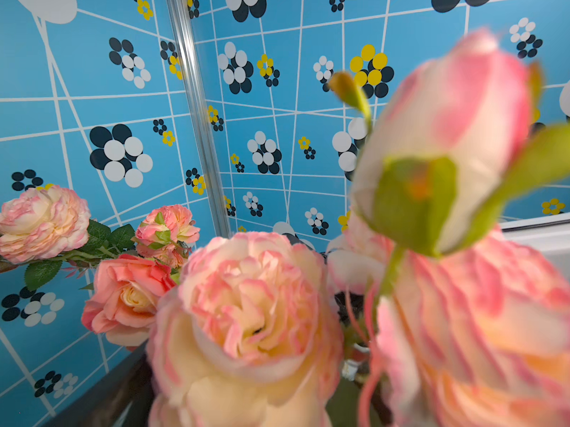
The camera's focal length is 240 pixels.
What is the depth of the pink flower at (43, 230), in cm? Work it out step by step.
Real size: about 6.9 cm
Edge pixels: (36, 189), (48, 258)
Size in pixels = sqrt((48 - 36)^2 + (258 - 189)^2) = 70 px
Depth = focal length * real size / size in pixels = 240 * 6.9 / 70 = 23.7 cm
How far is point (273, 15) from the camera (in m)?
0.54
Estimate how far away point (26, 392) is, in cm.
43.1
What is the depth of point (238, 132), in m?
0.69
